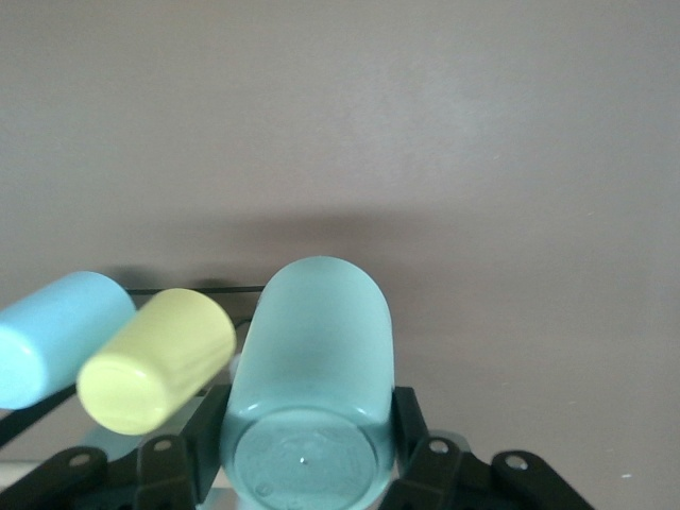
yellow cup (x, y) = (158, 359)
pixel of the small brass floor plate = no small brass floor plate in view
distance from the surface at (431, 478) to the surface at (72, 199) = 0.410 metres
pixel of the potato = not found
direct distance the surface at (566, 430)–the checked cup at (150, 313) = not visible
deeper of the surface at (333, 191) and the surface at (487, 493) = the surface at (333, 191)
